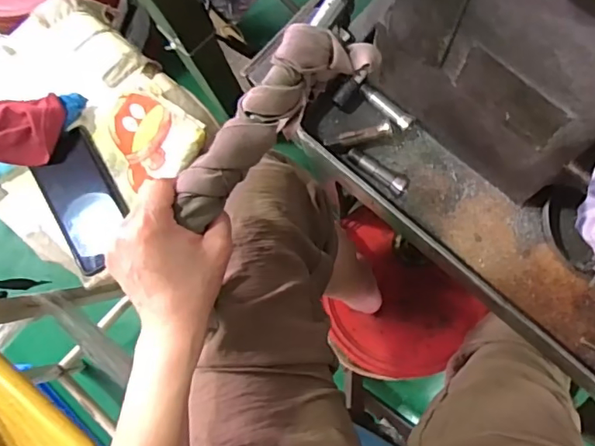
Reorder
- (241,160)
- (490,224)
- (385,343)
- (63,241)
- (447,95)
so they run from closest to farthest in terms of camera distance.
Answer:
(241,160) → (447,95) → (490,224) → (63,241) → (385,343)

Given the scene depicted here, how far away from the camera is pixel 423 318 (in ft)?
2.792

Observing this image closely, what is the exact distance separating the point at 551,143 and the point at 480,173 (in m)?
0.132

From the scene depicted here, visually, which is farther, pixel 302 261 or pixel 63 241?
pixel 63 241

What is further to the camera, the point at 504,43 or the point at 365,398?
the point at 365,398

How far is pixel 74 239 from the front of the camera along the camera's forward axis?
61.8cm

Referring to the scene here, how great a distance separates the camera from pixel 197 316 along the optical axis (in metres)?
0.356

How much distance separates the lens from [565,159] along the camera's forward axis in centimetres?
42.9

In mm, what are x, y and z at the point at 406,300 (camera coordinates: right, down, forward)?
(192, 137, 890)

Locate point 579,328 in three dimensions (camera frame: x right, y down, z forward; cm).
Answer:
(30.3, 11.3, 52.3)

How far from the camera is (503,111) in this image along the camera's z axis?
45.3cm

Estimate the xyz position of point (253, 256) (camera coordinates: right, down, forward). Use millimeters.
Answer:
(-37, 29, 453)

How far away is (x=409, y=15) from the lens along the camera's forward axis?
1.463 ft

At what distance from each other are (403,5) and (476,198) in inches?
9.04

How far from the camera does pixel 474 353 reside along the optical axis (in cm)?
68.3

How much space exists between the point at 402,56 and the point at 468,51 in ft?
0.311

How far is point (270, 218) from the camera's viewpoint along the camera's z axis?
0.465 meters

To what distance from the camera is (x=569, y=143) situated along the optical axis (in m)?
0.416

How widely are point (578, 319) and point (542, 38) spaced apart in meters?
0.316

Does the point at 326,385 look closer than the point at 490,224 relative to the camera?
Yes

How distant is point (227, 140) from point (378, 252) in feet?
1.925

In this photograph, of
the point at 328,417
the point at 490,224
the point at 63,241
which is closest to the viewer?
the point at 328,417

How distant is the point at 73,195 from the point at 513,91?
0.510 meters
